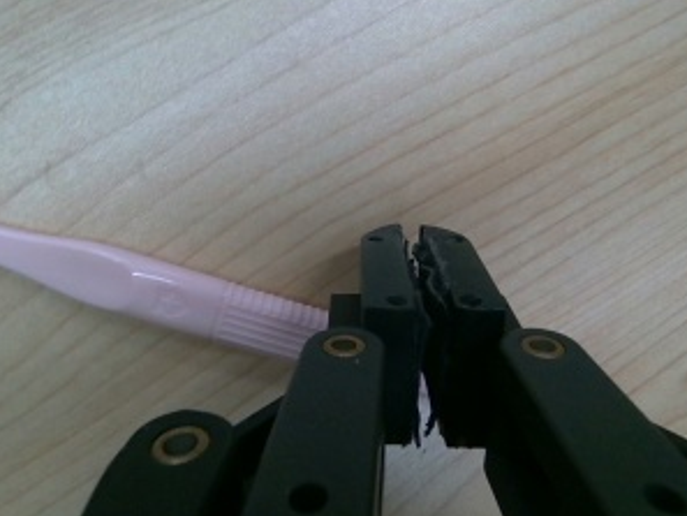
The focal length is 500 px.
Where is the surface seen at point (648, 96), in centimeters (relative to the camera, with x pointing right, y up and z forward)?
(7.5, 4.0, 12.0)

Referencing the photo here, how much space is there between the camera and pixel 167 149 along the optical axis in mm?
103

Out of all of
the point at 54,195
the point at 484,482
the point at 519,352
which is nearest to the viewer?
the point at 519,352

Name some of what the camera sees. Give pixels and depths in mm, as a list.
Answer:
- desk (621,123): 120 mm
- pink toothbrush (119,281): 104 mm

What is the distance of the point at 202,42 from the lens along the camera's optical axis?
0.102 metres

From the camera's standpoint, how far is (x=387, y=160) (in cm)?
11.1

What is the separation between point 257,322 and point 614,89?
10.1 centimetres

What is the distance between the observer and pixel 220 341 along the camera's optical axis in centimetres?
10.8

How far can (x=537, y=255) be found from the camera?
12.0cm

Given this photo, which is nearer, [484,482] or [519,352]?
[519,352]

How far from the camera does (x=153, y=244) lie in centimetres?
10.5

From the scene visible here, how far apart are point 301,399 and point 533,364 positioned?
0.104ft

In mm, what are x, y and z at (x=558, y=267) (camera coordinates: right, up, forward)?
(53, -2, 121)

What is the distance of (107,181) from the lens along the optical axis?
4.02 inches

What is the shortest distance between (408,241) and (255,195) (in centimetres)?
3.5

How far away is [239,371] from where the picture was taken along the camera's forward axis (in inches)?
4.35

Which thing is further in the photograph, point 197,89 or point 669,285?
point 669,285
